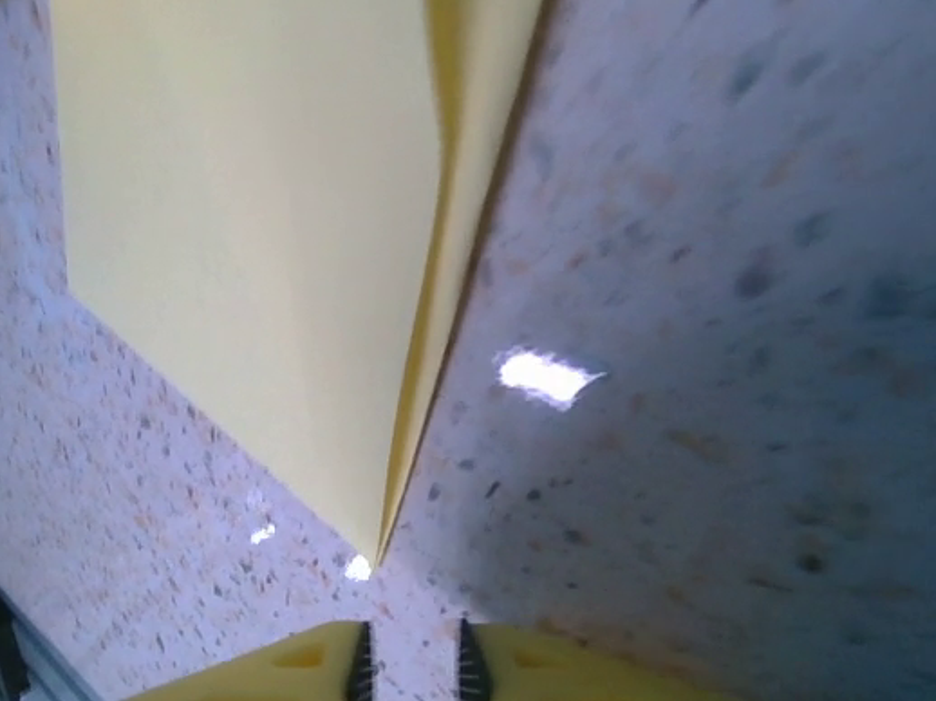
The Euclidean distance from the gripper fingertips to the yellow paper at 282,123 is 72 millimeters.
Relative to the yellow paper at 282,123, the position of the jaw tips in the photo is lower.
